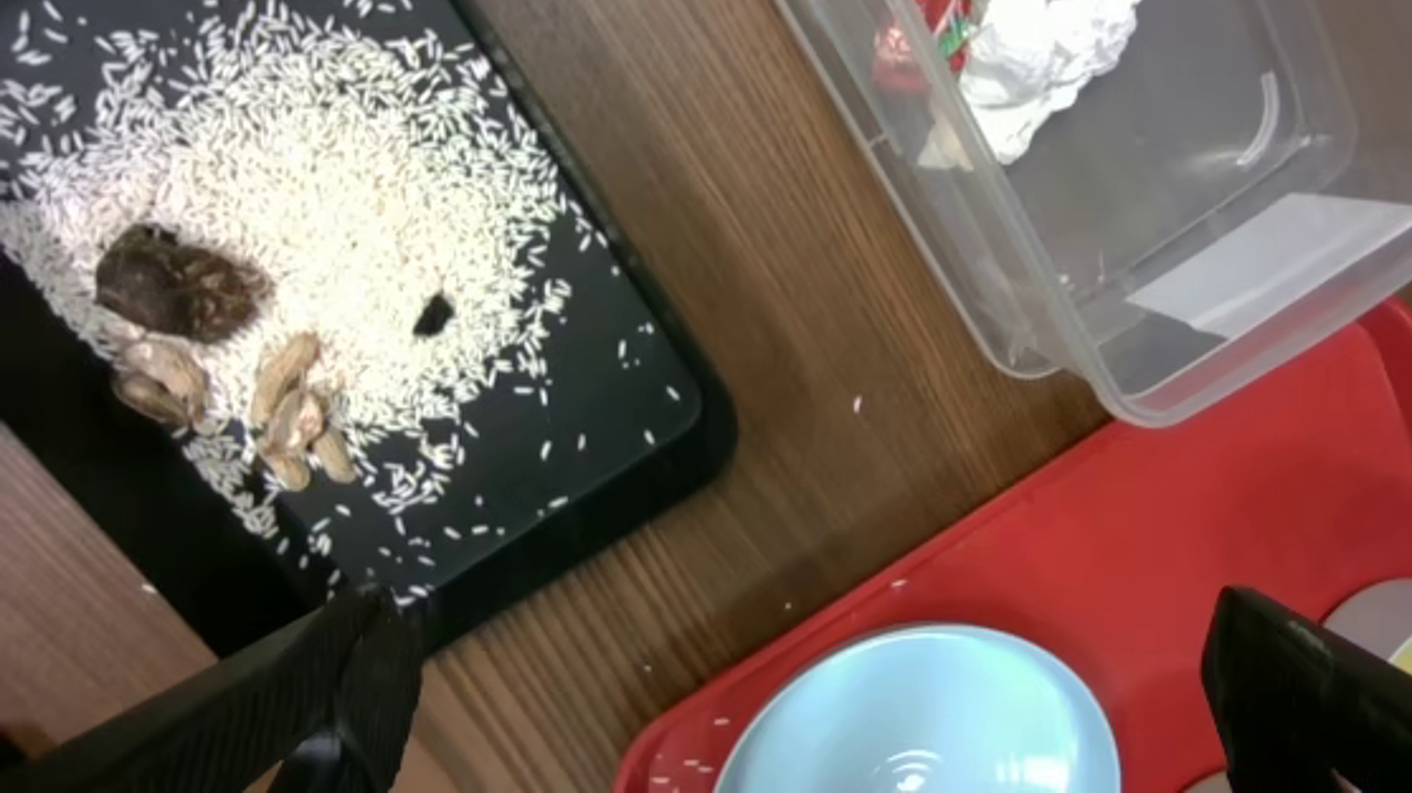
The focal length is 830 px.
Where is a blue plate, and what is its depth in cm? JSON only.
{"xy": [944, 708], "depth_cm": 36.2}
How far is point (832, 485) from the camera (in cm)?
33.9
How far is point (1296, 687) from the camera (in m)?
0.077
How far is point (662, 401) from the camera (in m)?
0.317
